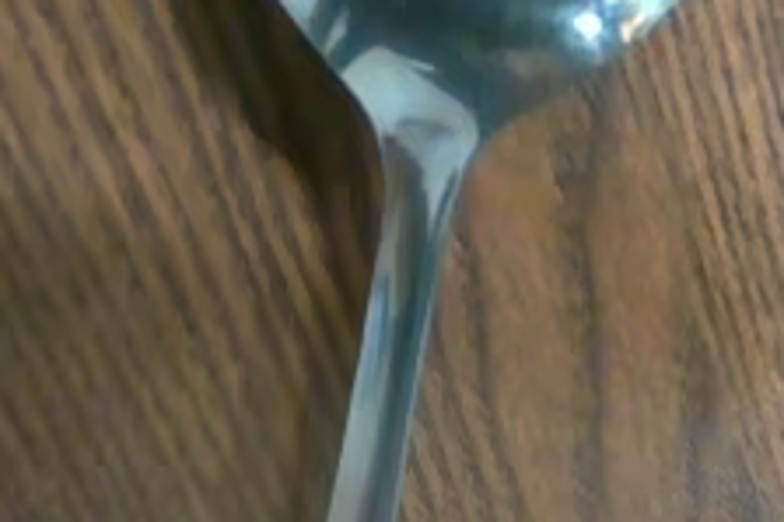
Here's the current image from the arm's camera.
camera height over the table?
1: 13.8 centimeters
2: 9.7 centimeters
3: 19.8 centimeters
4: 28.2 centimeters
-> 2: 9.7 centimeters
